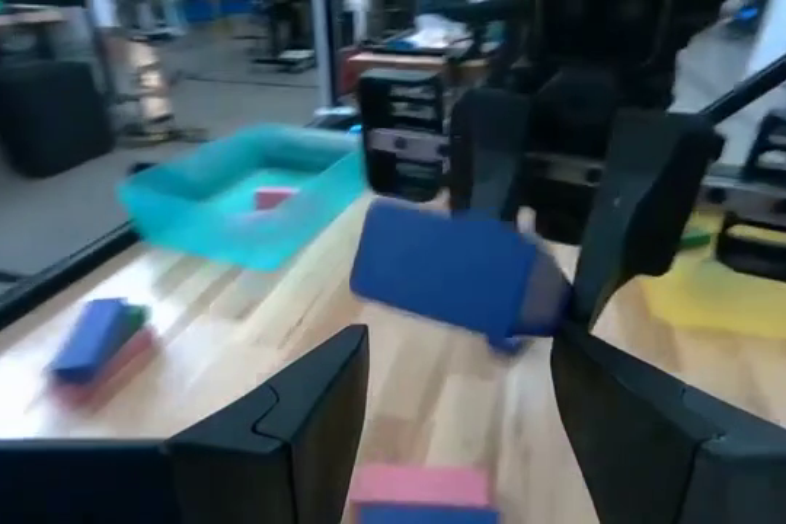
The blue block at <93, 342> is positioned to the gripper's left.
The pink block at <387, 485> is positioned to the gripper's left.
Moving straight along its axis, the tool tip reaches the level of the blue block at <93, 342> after 18 cm.
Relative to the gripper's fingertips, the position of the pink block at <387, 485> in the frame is lower.
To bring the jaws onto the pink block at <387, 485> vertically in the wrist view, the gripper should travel 15 cm down.
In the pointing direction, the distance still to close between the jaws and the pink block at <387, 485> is 11 cm.
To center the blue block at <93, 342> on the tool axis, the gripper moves 23 cm left and 10 cm down.
